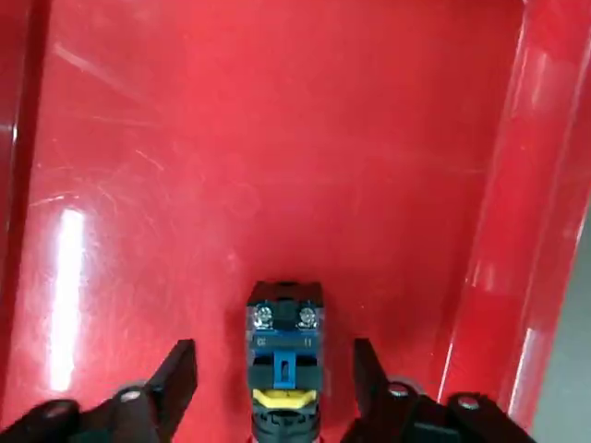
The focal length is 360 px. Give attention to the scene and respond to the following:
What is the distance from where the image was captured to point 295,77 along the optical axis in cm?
15.9

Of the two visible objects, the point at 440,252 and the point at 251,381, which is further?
the point at 440,252

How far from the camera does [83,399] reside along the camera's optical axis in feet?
0.57

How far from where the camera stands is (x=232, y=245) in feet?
0.54

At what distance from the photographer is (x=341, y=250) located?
0.16m

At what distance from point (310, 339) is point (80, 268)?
11.5cm

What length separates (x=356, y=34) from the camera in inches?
6.15

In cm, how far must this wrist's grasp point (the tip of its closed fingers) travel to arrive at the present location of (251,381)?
2.2

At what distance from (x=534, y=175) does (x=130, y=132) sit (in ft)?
0.57

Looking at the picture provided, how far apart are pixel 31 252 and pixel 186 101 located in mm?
102

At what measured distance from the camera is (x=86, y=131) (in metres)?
0.16

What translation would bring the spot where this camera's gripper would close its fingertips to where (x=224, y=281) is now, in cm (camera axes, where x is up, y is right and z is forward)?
(2.7, -2.5, 1.2)

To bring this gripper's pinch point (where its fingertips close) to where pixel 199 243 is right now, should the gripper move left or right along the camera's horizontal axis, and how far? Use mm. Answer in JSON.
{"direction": "left", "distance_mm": 36}

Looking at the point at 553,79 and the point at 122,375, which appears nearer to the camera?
the point at 553,79

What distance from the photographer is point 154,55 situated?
0.16m

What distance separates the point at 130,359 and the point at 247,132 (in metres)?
0.12

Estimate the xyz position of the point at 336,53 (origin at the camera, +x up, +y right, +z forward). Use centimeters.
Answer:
(7.5, 1.8, 15.7)

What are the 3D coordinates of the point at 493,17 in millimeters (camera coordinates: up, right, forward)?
(89, 85, 154)

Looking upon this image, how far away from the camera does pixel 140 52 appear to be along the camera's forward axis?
159mm

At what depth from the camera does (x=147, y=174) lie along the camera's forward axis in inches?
6.46

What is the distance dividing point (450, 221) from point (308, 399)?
0.10 meters

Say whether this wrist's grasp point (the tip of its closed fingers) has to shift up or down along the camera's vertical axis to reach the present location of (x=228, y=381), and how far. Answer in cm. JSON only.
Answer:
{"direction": "down", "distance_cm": 2.2}

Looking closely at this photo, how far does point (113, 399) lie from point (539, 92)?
186mm

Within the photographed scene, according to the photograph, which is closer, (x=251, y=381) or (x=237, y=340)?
(x=251, y=381)

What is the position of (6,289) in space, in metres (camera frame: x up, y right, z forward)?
(-0.032, -0.138, 0.169)
